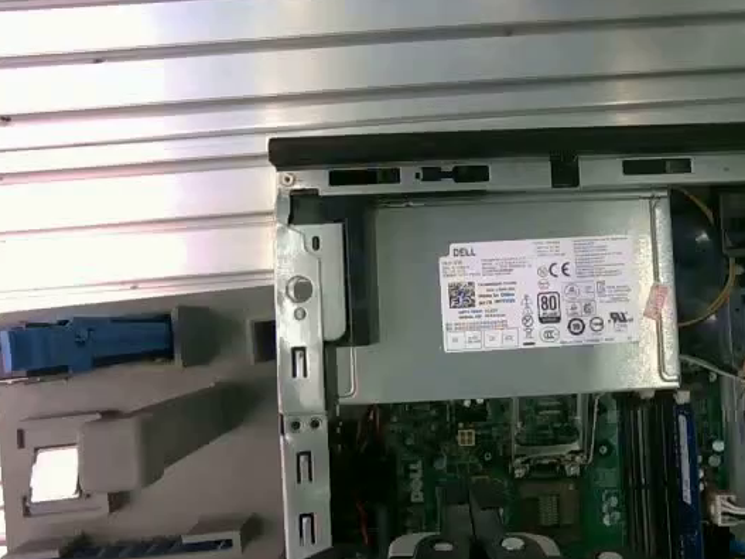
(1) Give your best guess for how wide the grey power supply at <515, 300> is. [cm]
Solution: 7.8 cm
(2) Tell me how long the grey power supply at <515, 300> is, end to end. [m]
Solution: 0.117 m
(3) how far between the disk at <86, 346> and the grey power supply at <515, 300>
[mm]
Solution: 191 mm
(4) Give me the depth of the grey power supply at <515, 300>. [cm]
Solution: 22.1 cm
